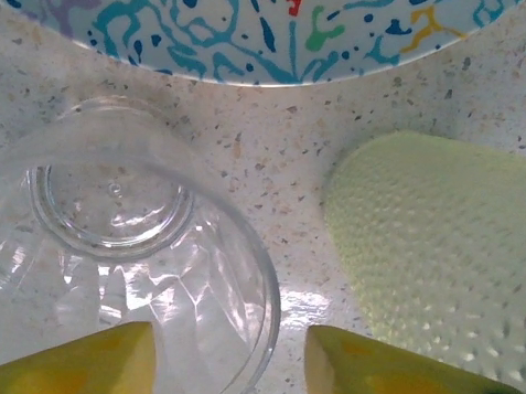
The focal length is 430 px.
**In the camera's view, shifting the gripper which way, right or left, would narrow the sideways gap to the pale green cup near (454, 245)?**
Right.

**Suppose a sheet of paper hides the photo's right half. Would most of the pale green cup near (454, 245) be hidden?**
Yes.

